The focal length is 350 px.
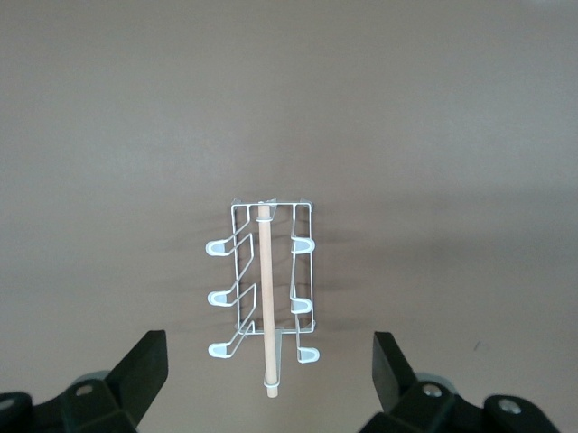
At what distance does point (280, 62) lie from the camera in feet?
1.833

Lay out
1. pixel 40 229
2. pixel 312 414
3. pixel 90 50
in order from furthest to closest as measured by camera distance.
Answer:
1. pixel 312 414
2. pixel 40 229
3. pixel 90 50

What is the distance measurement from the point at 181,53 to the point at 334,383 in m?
0.626

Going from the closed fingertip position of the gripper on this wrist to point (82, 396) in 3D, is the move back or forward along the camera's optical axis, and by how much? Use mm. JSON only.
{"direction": "back", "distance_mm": 63}

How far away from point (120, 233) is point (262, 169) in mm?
268

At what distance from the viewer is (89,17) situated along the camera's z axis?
549mm

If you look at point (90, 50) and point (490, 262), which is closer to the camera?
point (90, 50)

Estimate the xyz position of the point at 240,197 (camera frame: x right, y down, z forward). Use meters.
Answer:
(-0.086, -0.039, 0.590)

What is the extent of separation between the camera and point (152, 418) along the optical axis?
647 mm

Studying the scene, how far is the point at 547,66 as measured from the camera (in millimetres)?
560

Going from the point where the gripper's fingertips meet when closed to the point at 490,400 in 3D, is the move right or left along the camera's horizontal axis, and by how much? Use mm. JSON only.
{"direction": "right", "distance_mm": 67}

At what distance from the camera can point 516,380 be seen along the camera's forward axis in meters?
0.636

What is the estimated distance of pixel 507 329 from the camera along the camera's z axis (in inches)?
24.52

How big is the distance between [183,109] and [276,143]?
0.161 meters

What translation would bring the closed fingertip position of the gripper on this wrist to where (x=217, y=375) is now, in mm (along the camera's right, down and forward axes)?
(-126, 221, 471)

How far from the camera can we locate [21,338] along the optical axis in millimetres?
624

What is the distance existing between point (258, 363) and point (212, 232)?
9.99 inches

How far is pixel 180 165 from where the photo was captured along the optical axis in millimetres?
582

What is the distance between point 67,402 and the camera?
0.101 metres

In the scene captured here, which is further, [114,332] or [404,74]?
[114,332]

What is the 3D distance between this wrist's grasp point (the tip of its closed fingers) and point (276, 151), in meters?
0.451

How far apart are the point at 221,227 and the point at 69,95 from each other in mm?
328

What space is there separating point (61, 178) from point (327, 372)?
0.572 m

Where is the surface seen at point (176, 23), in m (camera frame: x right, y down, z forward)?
(-0.183, -0.312, 0.550)

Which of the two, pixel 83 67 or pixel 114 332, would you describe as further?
pixel 114 332

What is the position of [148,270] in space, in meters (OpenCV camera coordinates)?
(-0.249, 0.087, 0.607)

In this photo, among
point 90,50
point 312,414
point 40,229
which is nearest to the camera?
point 90,50
